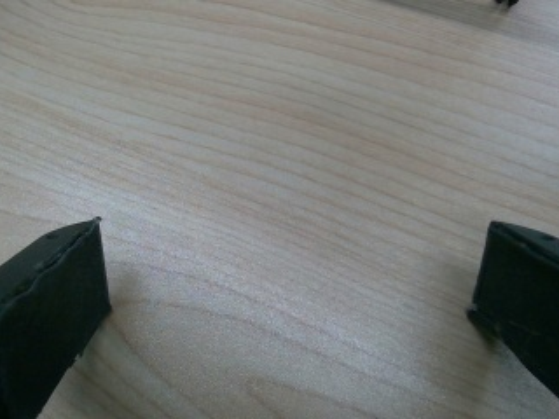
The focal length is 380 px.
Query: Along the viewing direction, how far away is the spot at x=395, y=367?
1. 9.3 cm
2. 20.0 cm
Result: 1.
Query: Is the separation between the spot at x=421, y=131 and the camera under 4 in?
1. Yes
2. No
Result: 2.
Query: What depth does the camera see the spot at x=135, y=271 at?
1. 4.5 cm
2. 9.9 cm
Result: 2.
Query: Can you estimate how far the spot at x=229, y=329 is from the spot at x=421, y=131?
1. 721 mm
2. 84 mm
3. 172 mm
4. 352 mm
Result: 2.
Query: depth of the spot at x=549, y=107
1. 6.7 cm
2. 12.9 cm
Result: 2.
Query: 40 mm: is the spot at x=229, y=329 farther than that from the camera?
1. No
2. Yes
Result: 2.
